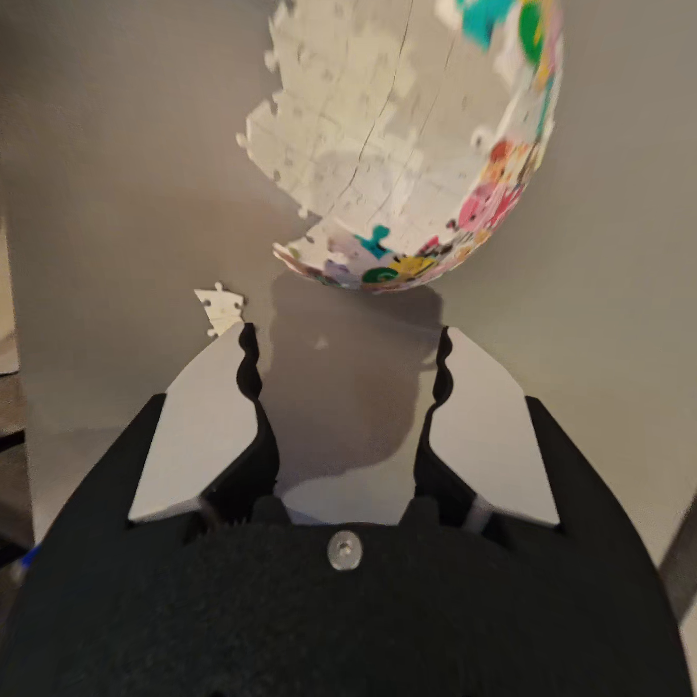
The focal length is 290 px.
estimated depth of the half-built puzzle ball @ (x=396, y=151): 9.2 centimetres
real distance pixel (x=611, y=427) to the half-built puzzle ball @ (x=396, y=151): 20.3 centimetres
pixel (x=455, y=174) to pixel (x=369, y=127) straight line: 5.2 centimetres
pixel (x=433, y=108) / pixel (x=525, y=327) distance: 14.3 centimetres
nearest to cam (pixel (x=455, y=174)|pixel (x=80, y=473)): pixel (x=455, y=174)
